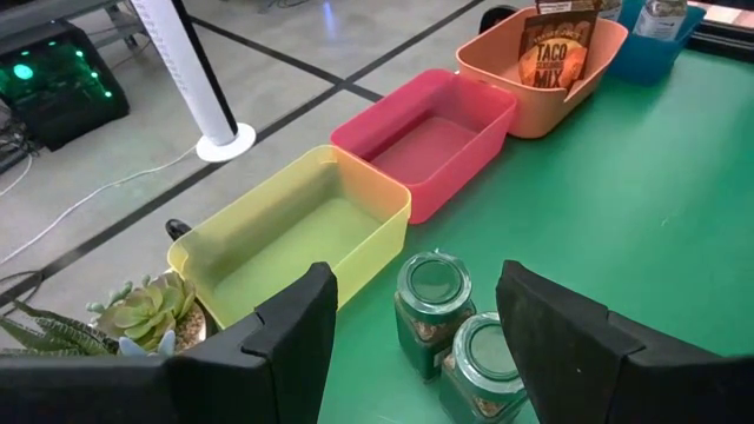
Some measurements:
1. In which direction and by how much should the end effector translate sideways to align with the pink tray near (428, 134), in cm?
right by 5.0
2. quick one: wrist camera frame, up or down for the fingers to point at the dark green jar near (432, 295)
down
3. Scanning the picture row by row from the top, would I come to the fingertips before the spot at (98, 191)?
no
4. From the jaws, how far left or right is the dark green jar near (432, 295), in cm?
right by 2.1
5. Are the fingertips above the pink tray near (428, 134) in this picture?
no
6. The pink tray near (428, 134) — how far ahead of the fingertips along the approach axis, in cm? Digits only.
40.5
